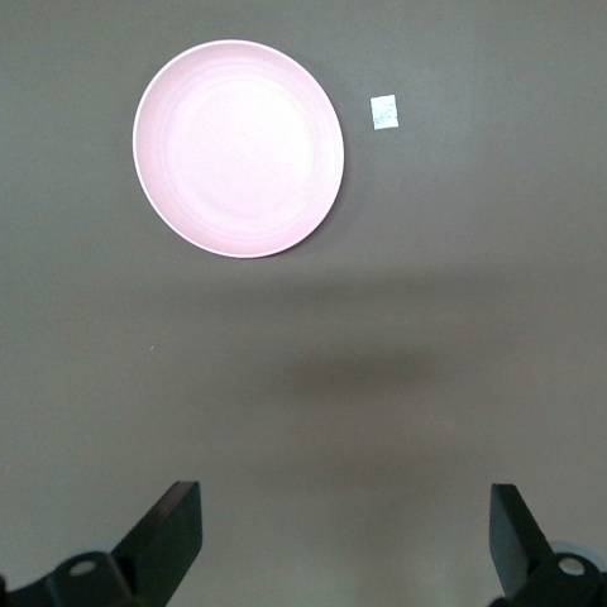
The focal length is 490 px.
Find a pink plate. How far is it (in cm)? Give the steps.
Pixel: (238, 139)
Edges: (238, 41), (238, 257)
Size in the image = 257 − 41 = 216 px
Physical size ≈ 20.0 cm
Depth = focal length × physical size / size in the image = 490 × 20.0 / 216 = 45.4 cm
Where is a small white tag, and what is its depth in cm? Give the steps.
Pixel: (383, 106)
Edges: (382, 96), (386, 128)
Size in the image = √((386 − 382)² + (128 − 96)²) = 32 px
Physical size ≈ 3.1 cm
Depth = focal length × physical size / size in the image = 490 × 3.1 / 32 = 47.5 cm
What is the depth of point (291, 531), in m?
0.60
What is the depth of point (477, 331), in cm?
54.2
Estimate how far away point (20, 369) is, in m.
0.54
